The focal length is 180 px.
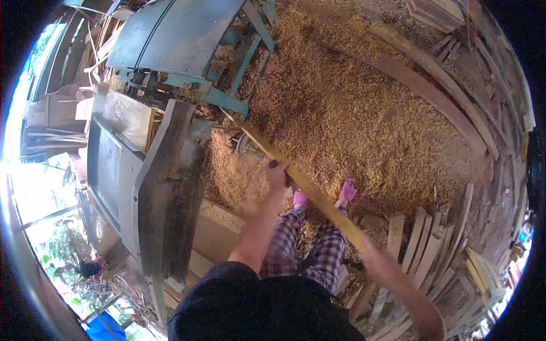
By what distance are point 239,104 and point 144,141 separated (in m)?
0.71

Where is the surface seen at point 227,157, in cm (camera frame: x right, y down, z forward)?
(-33.3, -9.7, 125.1)

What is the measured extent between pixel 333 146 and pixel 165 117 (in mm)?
971

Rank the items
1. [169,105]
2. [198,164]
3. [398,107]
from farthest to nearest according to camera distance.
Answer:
[398,107] → [198,164] → [169,105]

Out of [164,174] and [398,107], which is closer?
[164,174]

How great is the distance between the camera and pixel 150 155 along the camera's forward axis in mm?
318

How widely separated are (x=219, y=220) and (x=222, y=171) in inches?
14.87

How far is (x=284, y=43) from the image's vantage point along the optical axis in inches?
36.84

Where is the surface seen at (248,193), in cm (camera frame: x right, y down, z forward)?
(-18.7, 16.3, 129.5)

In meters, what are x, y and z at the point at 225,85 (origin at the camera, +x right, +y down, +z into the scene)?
(-0.252, -0.455, 0.825)

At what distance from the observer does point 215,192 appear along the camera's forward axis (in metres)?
1.32

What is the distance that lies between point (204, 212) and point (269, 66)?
3.838 ft

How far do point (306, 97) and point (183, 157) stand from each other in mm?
900

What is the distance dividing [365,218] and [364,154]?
43.5 cm

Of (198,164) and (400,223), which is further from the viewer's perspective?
(400,223)

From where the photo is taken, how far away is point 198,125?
765mm

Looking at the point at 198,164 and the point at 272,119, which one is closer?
the point at 198,164

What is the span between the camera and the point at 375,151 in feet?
3.32

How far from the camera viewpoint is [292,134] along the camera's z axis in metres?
1.09

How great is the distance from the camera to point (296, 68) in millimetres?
1027

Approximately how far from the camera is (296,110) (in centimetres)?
107.4

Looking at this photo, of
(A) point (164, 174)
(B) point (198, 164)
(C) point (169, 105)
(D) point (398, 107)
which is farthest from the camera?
(D) point (398, 107)

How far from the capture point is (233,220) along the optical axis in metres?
1.29
